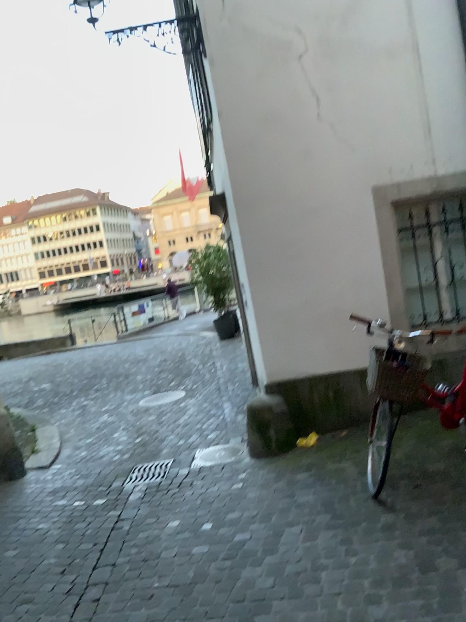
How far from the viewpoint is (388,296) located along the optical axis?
15.2 feet

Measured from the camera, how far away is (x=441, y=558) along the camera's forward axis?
2.44m

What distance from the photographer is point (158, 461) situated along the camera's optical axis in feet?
16.3

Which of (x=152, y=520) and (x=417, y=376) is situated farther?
(x=152, y=520)

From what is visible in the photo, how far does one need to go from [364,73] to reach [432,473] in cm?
327

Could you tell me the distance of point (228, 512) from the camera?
3465 mm

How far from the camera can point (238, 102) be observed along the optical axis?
4531 millimetres

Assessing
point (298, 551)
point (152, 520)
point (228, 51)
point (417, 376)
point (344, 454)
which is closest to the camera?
point (298, 551)

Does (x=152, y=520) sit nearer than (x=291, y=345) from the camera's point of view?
Yes

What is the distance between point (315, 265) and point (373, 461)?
6.76ft

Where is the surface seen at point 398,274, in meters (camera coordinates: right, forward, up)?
(1.51, 4.69, 0.27)

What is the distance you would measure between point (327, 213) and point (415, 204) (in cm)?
79

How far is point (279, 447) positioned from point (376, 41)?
11.7ft

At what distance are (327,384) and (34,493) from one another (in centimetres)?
278

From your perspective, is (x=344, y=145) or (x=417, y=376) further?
(x=344, y=145)

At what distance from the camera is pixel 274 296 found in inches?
185

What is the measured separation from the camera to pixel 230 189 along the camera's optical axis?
181 inches

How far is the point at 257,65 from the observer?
4.49 meters

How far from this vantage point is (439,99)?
441 cm

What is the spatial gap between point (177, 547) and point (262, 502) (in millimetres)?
664

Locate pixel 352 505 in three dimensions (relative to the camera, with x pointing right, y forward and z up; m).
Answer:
(0.73, 3.16, -1.23)

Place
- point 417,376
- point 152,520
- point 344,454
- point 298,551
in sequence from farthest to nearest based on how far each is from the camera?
point 344,454 → point 152,520 → point 417,376 → point 298,551

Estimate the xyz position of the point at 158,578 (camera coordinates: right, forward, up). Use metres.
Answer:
(-0.40, 2.82, -1.49)
